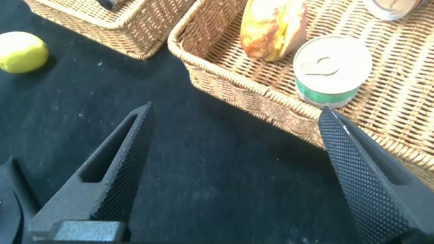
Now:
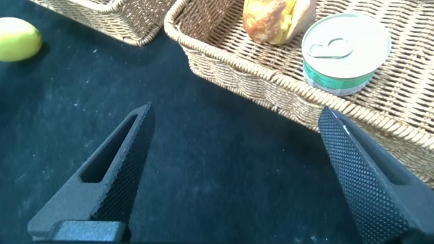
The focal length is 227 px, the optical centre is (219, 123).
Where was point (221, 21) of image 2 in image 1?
[220, 38]
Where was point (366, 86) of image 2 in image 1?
[352, 100]
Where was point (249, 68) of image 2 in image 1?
[245, 84]
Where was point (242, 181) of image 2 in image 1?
[239, 188]
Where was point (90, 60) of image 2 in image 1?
[95, 72]
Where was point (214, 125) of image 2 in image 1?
[213, 135]
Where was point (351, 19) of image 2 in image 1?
[337, 40]
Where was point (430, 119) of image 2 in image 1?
[408, 131]
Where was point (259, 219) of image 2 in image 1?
[255, 223]
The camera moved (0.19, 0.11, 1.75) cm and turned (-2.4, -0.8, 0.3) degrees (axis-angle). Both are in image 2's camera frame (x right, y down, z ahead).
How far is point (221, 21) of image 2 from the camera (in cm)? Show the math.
In image 1: (220, 38)
Lens distortion: small
Corrected for the turn = (220, 38) rotated by (2.4, 0.8, -0.3) degrees = (223, 27)
Disparity in y = 27 - 21 = 6 px, too small to triangulate
Depth ~ 28.8 cm
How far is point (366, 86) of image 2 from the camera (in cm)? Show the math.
In image 1: (352, 100)
Lens distortion: small
Corrected for the turn = (352, 100) rotated by (2.4, 0.8, -0.3) degrees = (357, 89)
Disparity in x = 357 - 366 = -9 px, too small to triangulate
Depth ~ 21.1 cm
